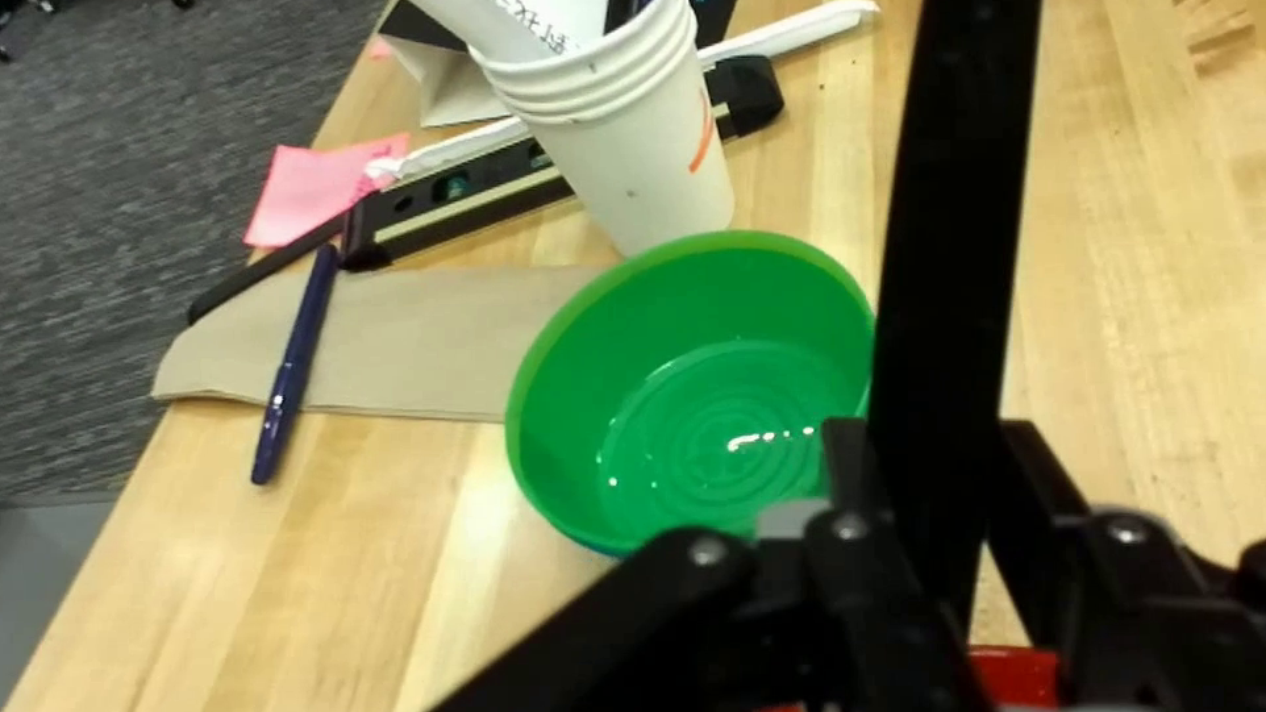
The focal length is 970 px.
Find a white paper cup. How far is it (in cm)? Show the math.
Location: (611, 99)
Edges: (530, 129), (700, 65)
Size in pixels = sqrt((700 - 530)**2 + (129 - 65)**2) = 182 px
True size ~ 6.6 cm
Depth = focal length * true size / size in pixels = 970 * 6.6 / 182 = 35.2 cm
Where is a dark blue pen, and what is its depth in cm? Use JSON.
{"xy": [313, 309], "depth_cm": 44.8}
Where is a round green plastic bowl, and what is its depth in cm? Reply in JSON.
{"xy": [699, 358], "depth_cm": 35.3}
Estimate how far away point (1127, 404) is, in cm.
31.0
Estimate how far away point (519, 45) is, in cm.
32.7
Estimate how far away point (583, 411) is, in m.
0.336
